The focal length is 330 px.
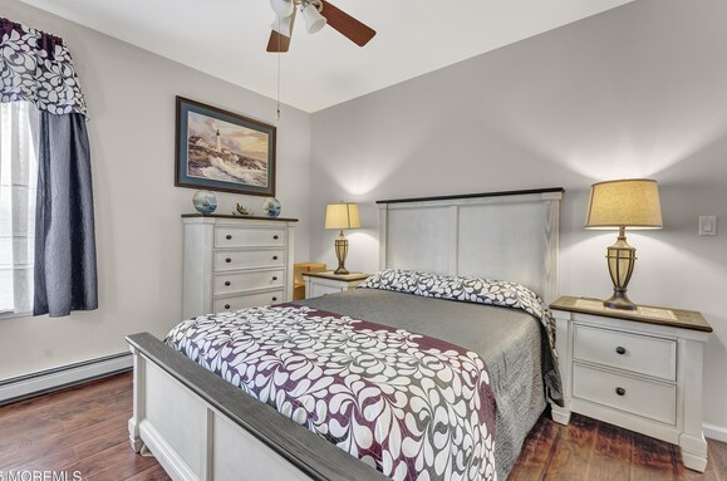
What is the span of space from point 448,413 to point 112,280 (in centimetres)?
267

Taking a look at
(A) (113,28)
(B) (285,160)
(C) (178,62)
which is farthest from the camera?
(B) (285,160)

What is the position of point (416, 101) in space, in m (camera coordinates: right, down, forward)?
(0.50, -1.32, 3.09)

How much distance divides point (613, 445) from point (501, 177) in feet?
5.92

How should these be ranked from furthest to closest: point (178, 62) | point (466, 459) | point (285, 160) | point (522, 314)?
point (285, 160) > point (178, 62) > point (522, 314) > point (466, 459)

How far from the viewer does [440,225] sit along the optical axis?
9.33 feet

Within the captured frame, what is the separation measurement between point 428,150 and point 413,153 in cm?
16

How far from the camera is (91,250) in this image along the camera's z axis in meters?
2.30

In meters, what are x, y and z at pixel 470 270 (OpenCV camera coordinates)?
(0.86, 0.24, 2.66)

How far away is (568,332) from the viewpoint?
195cm

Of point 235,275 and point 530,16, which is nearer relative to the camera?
point 530,16

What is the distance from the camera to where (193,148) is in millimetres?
2947

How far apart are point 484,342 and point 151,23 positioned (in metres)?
3.00

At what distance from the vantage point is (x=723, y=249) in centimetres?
184

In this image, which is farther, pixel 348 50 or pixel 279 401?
pixel 348 50

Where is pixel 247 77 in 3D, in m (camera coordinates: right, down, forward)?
(-1.11, -1.57, 3.12)

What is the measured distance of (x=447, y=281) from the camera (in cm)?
241

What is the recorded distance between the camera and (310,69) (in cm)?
295

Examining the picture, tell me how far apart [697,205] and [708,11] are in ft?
3.62

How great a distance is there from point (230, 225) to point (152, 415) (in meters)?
1.57

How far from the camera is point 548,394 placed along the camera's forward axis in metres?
2.01

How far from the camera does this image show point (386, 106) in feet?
10.9

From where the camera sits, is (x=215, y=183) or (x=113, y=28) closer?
(x=113, y=28)
